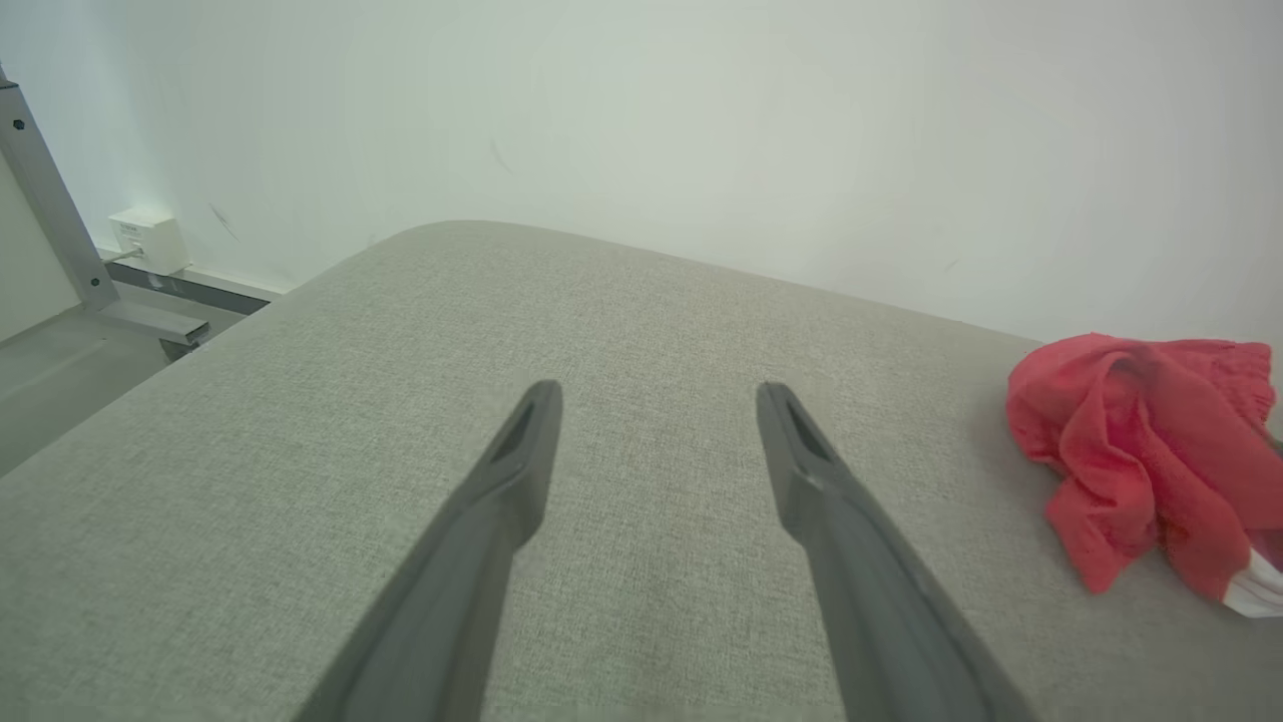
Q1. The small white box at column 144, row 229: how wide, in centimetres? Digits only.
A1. 8.6

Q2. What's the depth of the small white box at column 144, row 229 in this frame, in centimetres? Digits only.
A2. 70.5

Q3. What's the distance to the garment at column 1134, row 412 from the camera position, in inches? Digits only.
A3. 7.5

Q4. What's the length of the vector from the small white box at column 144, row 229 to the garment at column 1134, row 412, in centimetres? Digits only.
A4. 113.0

